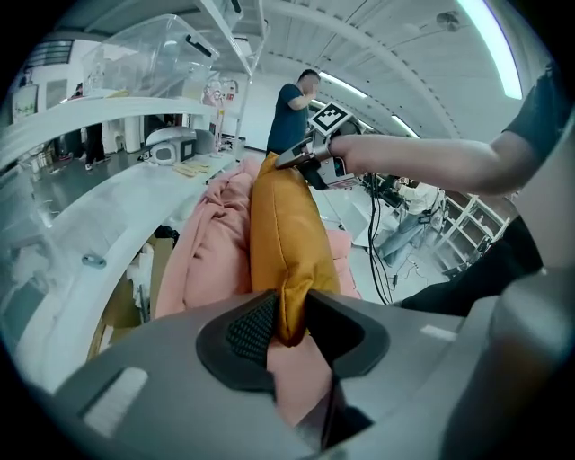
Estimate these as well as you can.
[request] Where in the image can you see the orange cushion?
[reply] <282, 237>
